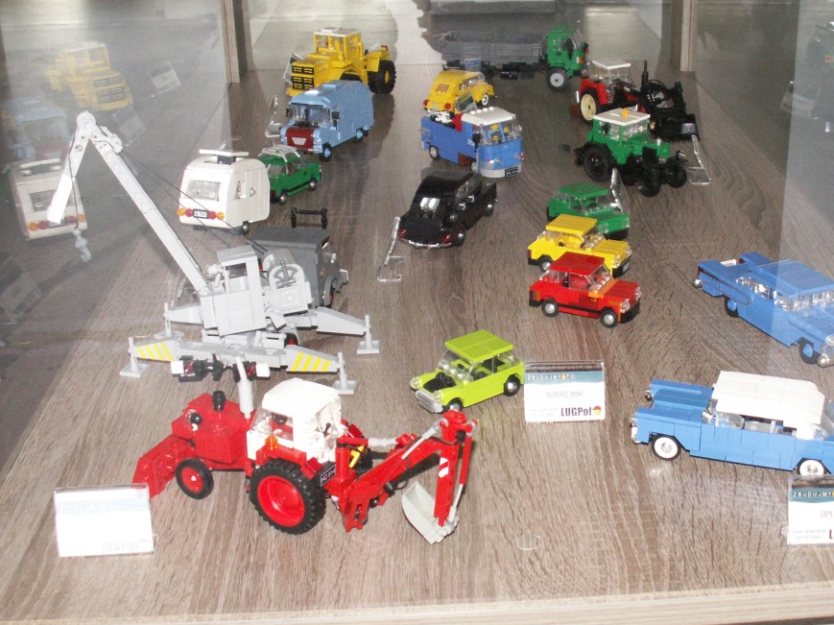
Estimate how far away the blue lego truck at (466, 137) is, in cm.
121.1
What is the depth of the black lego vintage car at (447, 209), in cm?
103.4
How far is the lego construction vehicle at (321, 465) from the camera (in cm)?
66.0
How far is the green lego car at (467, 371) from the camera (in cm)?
76.0
